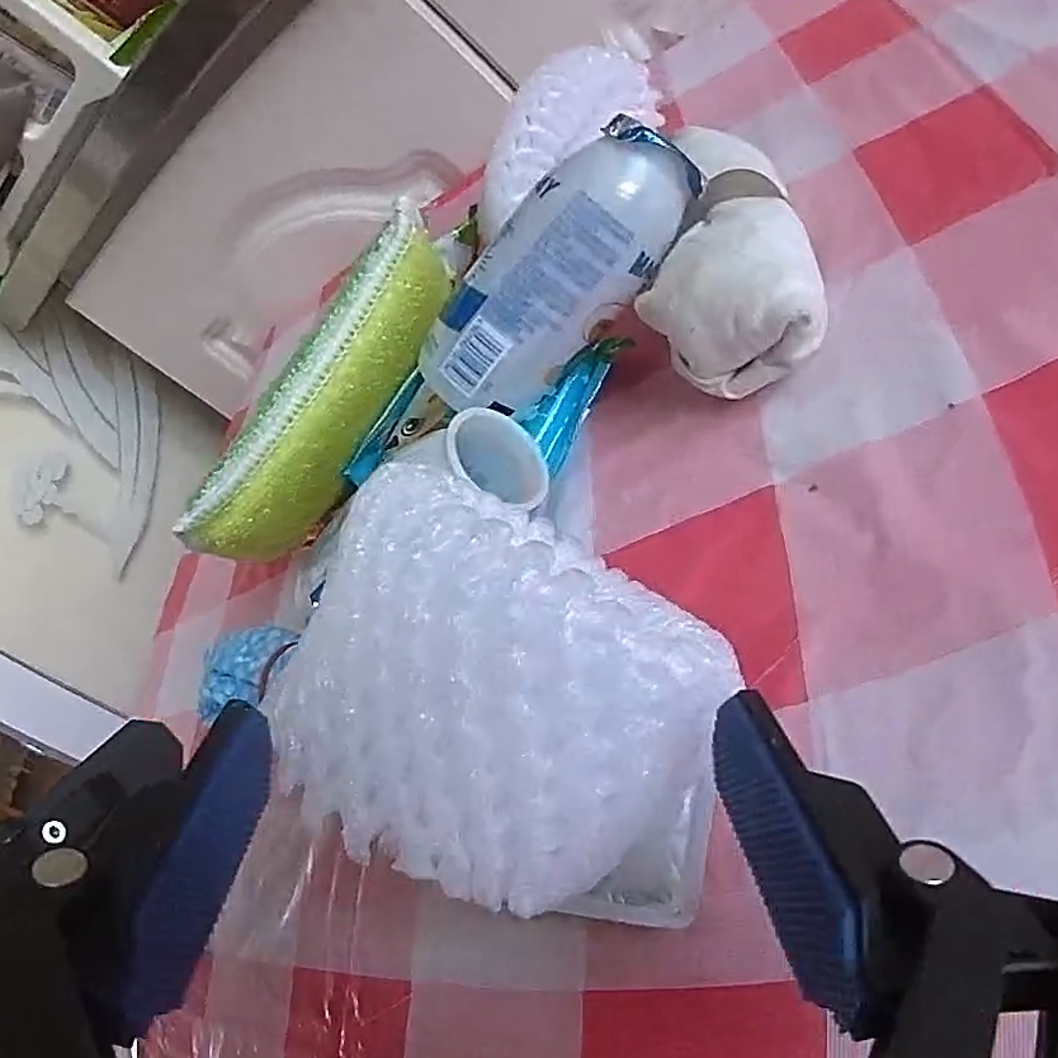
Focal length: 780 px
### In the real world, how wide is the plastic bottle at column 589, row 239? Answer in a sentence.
I'd put it at 3.8 cm.

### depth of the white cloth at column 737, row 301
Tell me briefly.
Roughly 17.6 cm.

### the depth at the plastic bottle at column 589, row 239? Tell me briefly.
Looks like 19.1 cm.

